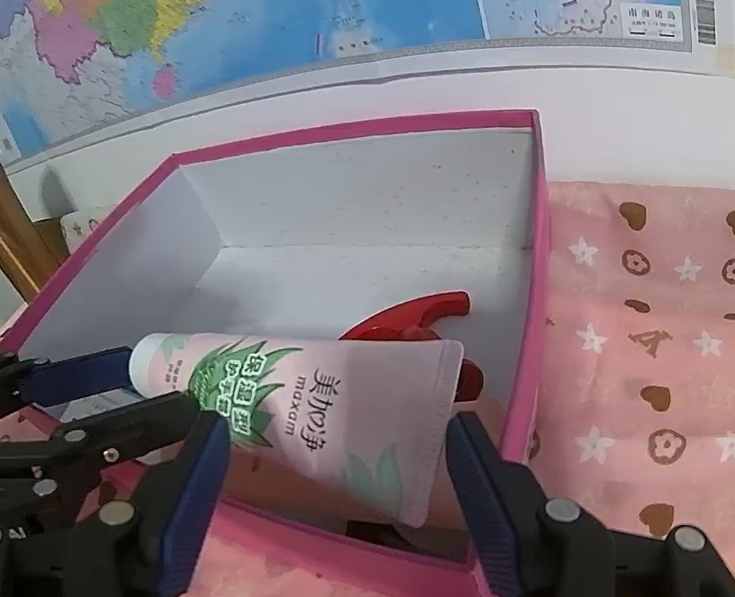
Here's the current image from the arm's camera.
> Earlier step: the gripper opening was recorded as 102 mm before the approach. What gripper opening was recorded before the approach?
102 mm
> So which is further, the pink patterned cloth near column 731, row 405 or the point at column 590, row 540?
the pink patterned cloth near column 731, row 405
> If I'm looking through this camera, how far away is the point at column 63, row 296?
26.7 cm
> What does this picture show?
It shows a robot gripper with a pink maxam tube at an open pink-rimmed box, with a map on the wall behind.
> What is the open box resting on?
A pink patterned cloth
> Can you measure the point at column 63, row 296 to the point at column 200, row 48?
21.5 cm
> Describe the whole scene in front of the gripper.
A black gripper with blue pads is at a pale pink tube with green leaf pictures, above an open box with a white inside and a pink rim. A red object is partly hidden behind the tube. The box sits on a pink cloth with hearts and flowers, and a colourful map is on the white wall behind.
